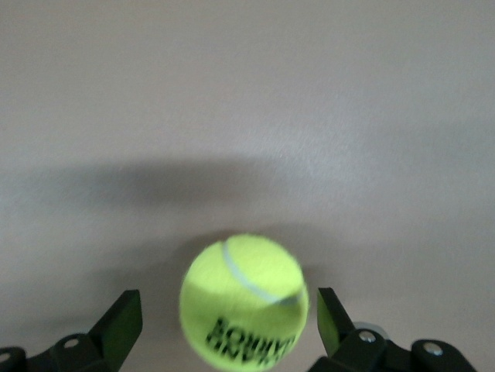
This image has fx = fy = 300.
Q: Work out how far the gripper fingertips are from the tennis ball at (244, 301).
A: 0.024 meters away.
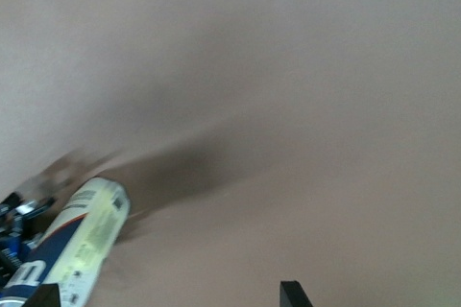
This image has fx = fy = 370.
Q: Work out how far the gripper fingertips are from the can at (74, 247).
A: 0.243 meters away.
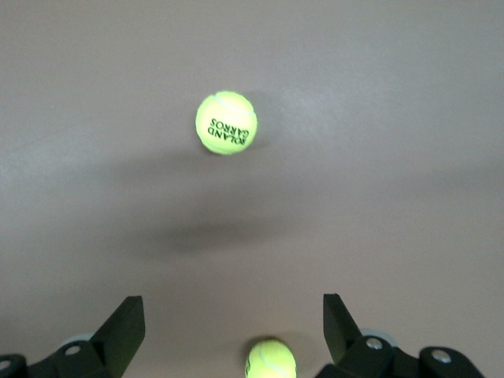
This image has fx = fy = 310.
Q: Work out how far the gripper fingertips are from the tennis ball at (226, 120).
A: 0.209 meters away.
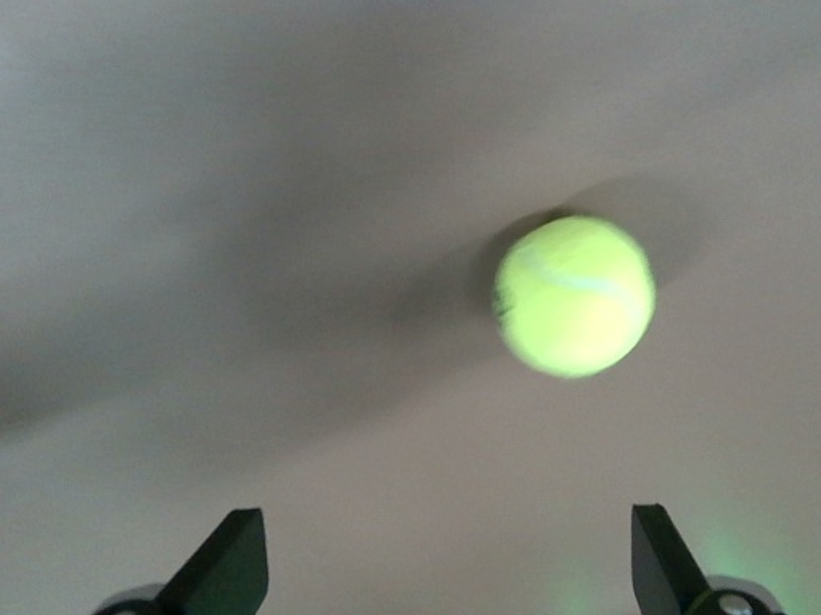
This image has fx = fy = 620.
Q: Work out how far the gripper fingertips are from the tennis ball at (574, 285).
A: 0.117 meters away.
